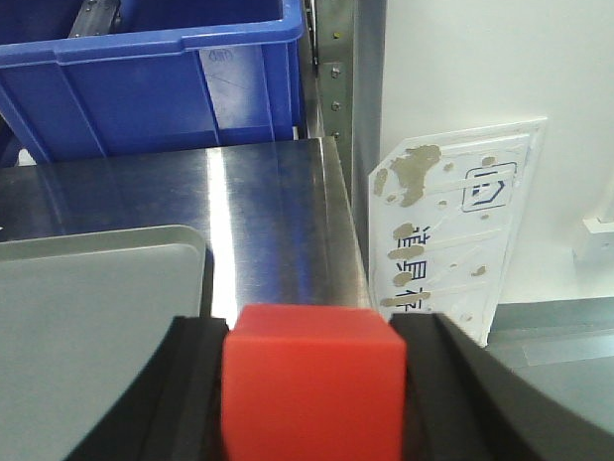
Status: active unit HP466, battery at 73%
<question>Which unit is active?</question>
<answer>HP466</answer>
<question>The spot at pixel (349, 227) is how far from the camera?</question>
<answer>About 44.0 cm from the camera.</answer>
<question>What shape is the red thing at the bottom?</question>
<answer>Blocky, with rounded corners</answer>
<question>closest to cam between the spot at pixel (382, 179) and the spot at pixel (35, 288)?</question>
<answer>The spot at pixel (35, 288), by the look of it.</answer>
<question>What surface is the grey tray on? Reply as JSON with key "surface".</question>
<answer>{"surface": "shiny metal"}</answer>
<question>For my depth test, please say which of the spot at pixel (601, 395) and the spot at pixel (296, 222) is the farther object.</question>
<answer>Probably the spot at pixel (601, 395).</answer>
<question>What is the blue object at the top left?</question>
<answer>It looks like a blue plastic bin.</answer>
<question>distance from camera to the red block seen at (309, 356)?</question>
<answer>Roughly 8.6 cm from the viewpoint.</answer>
